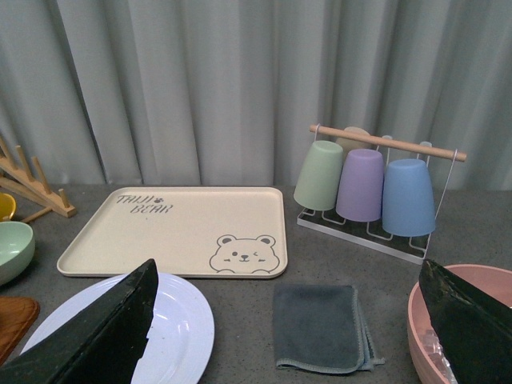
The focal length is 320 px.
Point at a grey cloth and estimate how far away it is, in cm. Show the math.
Location: (322, 336)
Endpoints: (274, 329), (367, 329)
Size in pixels = 367 - 274 = 93 px
Real size ≈ 12.1 cm
Depth = focal length · real size / size in pixels = 320 · 12.1 / 93 = 41.6 cm
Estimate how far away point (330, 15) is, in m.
0.59
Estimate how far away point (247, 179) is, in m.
0.76
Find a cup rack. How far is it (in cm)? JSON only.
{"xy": [369, 235], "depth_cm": 57.8}
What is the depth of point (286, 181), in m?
0.78
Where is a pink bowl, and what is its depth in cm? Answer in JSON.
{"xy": [493, 280], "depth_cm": 37.9}
